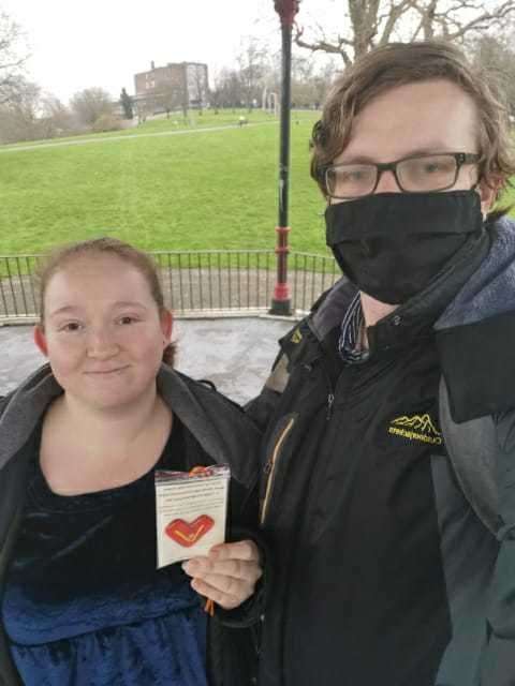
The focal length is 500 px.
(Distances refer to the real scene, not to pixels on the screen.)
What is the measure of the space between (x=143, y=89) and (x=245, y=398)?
2764 inches

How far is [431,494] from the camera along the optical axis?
1.02m

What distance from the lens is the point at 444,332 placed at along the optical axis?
1.00 metres

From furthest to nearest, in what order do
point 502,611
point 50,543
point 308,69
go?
point 308,69, point 50,543, point 502,611

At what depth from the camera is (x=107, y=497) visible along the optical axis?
4.33 ft

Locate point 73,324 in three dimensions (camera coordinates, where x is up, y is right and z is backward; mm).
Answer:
(49, -480, -1302)

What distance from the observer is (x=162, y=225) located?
61.2 ft

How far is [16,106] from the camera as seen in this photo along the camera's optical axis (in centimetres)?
2136

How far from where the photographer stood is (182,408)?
4.73 feet

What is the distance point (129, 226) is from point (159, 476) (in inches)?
733

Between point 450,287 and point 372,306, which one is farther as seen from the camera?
point 372,306

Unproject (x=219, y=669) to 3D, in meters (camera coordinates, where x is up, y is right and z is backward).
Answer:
(-0.94, -0.11, -1.44)

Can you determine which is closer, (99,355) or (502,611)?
(502,611)

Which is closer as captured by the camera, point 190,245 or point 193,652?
point 193,652

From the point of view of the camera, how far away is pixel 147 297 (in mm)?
1384

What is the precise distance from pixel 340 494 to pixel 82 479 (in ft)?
2.26

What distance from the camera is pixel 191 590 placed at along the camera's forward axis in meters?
1.39

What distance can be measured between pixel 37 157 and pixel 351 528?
3177 cm

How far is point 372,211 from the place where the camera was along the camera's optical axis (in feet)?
3.98

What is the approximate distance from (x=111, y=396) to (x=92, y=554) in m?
0.42

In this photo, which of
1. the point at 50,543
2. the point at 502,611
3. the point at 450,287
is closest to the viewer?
the point at 502,611

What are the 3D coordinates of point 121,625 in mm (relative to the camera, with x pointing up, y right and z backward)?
(-753, -362, -1329)

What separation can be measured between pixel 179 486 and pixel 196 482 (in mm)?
39
